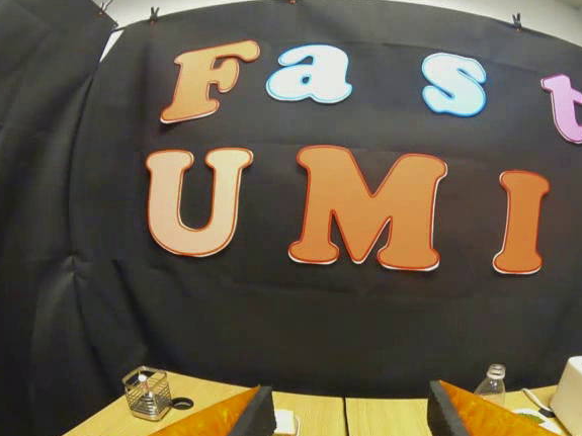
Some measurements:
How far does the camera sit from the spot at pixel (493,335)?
About 0.649 m

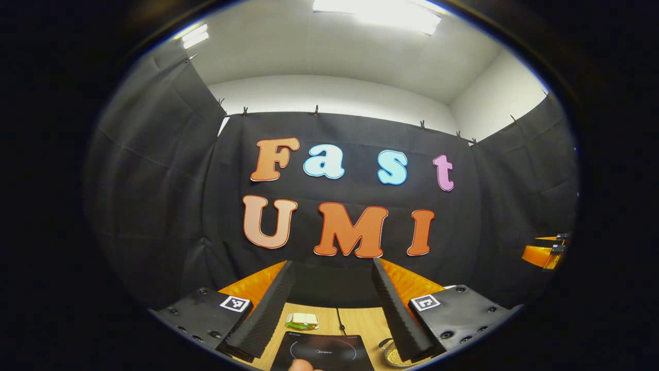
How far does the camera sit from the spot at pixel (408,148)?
About 0.882 m

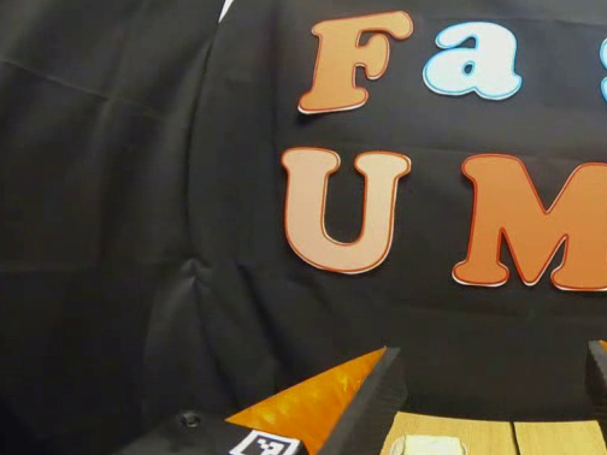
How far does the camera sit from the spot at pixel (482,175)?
About 0.692 m

